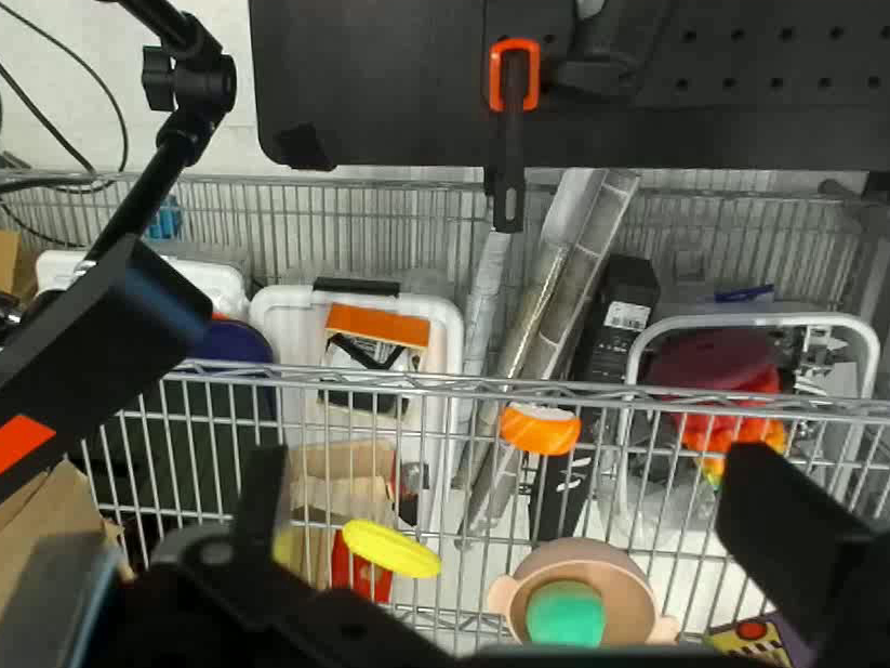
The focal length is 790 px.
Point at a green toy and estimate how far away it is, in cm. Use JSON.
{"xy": [563, 615], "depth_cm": 67.0}
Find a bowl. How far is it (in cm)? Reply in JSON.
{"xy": [636, 599], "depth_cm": 66.4}
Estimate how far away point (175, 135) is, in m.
0.456
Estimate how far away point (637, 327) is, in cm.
109.8
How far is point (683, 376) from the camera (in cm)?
107.4
